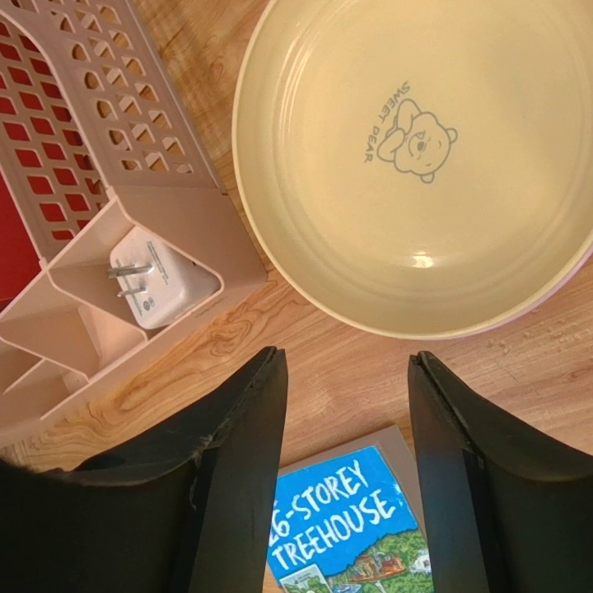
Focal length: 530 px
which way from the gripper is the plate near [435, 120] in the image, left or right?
right
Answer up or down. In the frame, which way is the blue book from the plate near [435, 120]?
down
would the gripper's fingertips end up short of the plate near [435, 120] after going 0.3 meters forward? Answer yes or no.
no
